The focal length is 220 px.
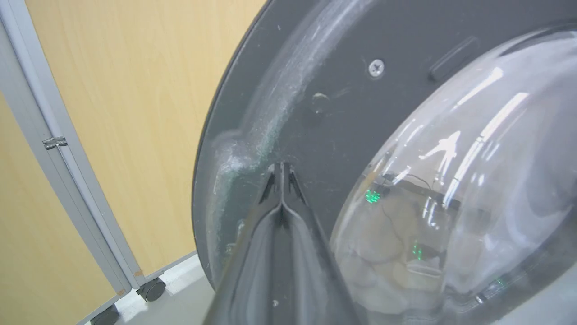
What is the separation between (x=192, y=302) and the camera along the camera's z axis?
2.009ft

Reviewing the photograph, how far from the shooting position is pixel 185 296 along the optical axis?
2.053 ft

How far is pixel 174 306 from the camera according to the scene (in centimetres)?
60.1

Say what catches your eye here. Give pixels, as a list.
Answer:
- wood panel [112, 113]
- washing machine door [343, 103]

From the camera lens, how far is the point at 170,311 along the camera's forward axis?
588 mm
